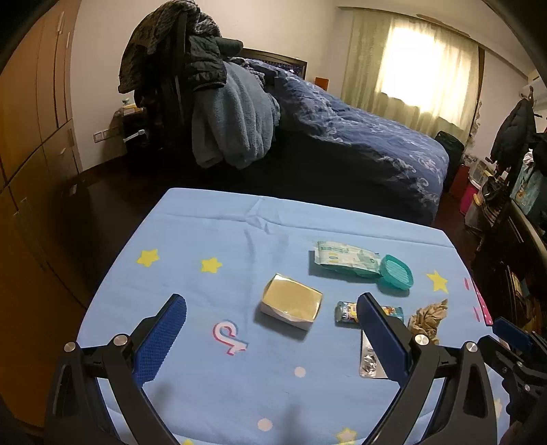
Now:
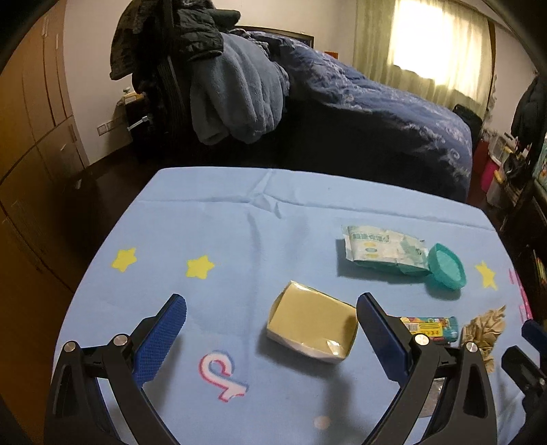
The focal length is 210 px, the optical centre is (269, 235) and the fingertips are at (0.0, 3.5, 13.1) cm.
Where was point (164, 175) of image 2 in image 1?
[173, 194]
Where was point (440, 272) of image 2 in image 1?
[389, 276]
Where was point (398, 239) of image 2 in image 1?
[355, 251]
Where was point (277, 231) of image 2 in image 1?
[266, 242]
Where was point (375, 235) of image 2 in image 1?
[337, 248]
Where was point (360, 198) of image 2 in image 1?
[329, 221]
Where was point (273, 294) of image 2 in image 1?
[264, 282]
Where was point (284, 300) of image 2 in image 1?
[272, 285]
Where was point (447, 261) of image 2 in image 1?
[396, 268]
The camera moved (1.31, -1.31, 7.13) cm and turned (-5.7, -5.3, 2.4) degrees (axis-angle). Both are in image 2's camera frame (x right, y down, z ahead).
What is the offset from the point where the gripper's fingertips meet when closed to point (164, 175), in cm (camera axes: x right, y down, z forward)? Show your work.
In image 1: (173, 194)
Lens distortion: too large to triangulate
Depth ≈ 25.6 cm
Right of the camera ≈ -14.5 cm
Down from the camera ≈ -8.3 cm
Offset = (right, down, depth) - fingertips = (-14.5, -8.3, 25.6) - (0.0, 3.5, 13.1) = (-14.5, -11.8, 12.5) cm
Is that point where the fingertips would close? no
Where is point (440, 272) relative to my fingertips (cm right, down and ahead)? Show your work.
In image 1: (389, 276)
Lens distortion: too large to triangulate
Depth ≈ 13.8 cm
Right of the camera ≈ 15.2 cm
Down from the camera ≈ 3.3 cm
Offset = (right, down, depth) - fingertips = (15.2, 3.3, 13.8) - (0.0, 3.5, 13.1) = (15.2, -0.2, 0.7) cm
Is that point where the fingertips would close? no
